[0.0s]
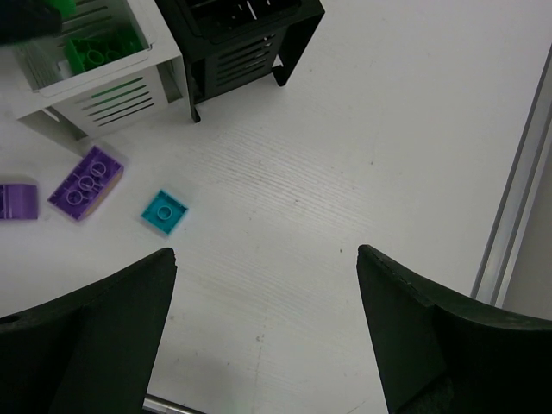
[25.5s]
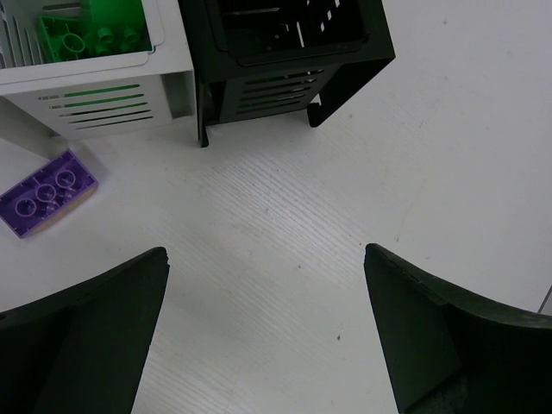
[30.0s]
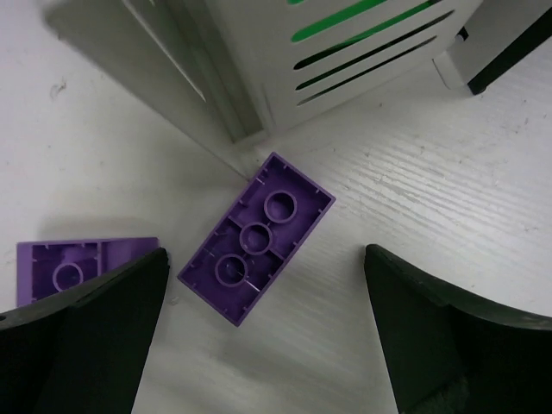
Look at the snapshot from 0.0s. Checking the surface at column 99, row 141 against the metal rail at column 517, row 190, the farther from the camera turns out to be the metal rail at column 517, row 190.
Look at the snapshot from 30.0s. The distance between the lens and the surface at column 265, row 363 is 153mm.
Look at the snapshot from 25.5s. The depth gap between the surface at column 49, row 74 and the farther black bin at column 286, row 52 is 26mm.
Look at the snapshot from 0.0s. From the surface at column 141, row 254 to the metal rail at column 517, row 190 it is 458mm.
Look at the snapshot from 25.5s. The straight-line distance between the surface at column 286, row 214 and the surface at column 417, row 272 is 197mm.
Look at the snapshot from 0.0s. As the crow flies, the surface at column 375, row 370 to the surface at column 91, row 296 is 357mm.
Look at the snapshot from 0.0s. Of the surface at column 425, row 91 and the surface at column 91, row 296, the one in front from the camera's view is the surface at column 91, row 296.
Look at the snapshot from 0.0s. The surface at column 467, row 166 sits 415mm from the camera.
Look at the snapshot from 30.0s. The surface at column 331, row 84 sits 107mm from the camera.
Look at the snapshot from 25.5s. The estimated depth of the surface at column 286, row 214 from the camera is 299mm.
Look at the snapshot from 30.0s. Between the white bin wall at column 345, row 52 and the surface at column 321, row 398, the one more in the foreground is the white bin wall at column 345, row 52.
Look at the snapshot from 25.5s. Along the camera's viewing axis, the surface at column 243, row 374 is 281mm out.
